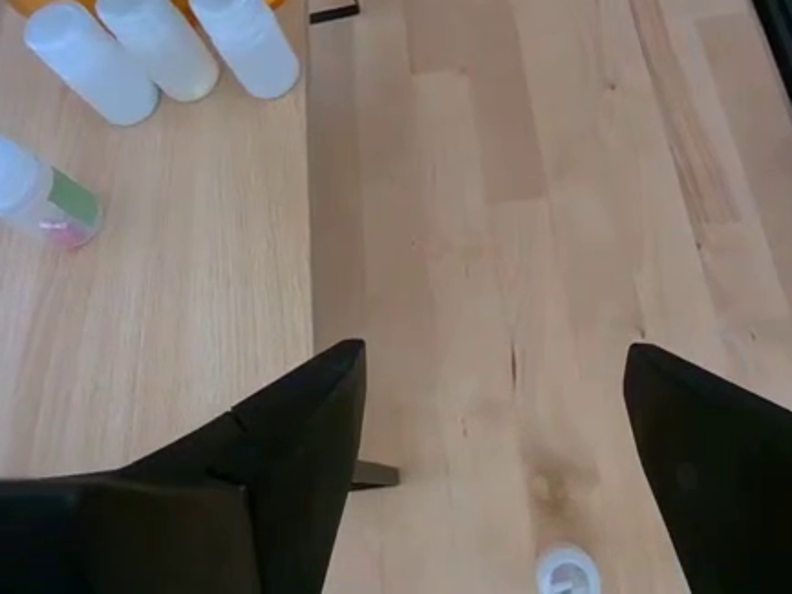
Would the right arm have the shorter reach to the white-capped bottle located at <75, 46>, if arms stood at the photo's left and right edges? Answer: no
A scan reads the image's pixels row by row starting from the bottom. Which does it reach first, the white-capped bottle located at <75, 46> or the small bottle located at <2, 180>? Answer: the small bottle
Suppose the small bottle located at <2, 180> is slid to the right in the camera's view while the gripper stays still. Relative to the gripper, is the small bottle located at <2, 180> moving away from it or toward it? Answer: toward it
